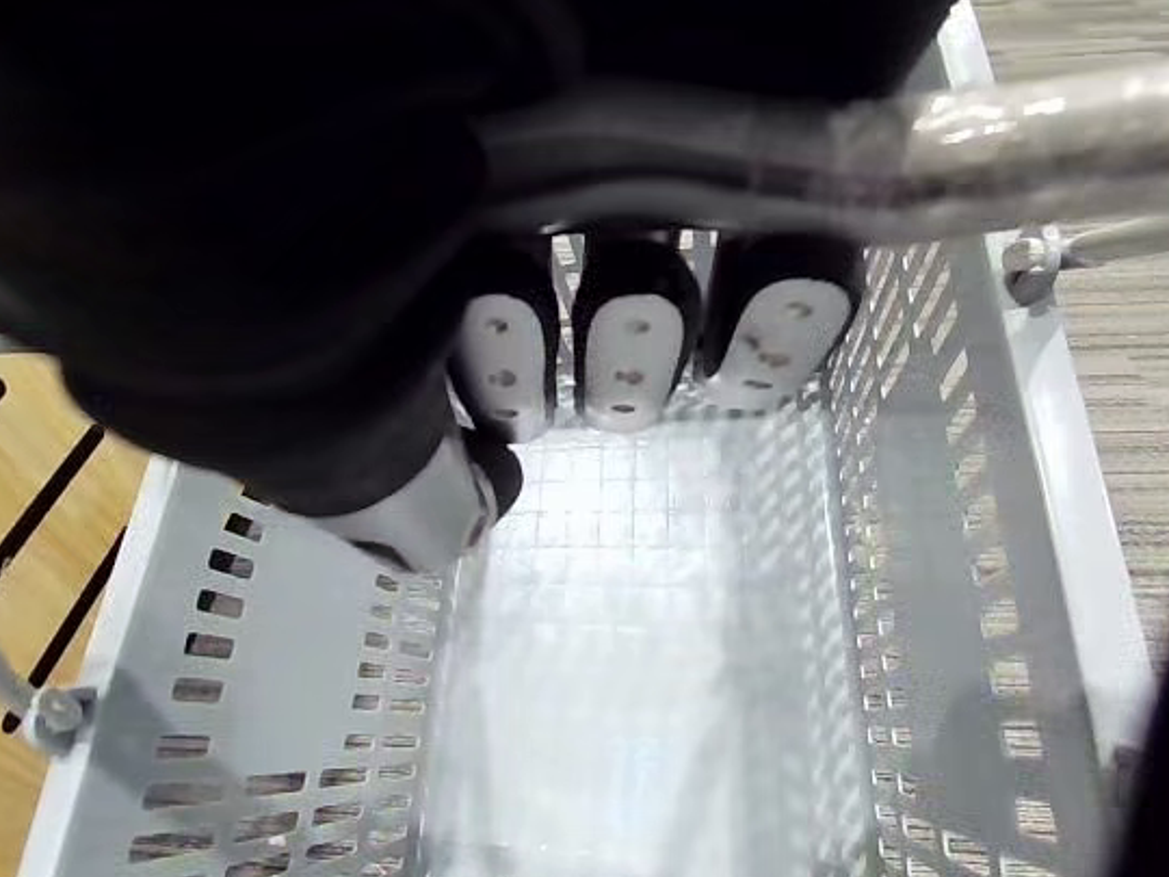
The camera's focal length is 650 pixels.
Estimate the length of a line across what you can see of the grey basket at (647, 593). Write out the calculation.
True size ≈ 23.5 cm
Edges: (109, 593), (1128, 593)
Apparent size = 1128 − 109 = 1019 px
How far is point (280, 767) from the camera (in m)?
0.235
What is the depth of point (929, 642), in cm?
19.0
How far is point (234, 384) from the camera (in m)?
0.063
